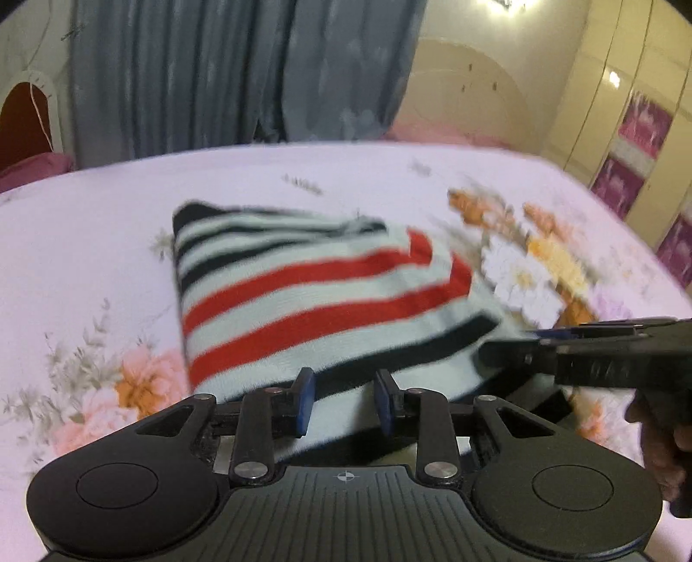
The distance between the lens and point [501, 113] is 180.5 cm.
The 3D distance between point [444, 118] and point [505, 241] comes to 167.6 cm.
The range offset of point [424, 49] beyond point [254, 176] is 92.9 cm.
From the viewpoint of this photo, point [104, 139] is 93.7 cm away.
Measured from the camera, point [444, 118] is 166.7 cm away.
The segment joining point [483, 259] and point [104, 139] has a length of 145.7 cm.
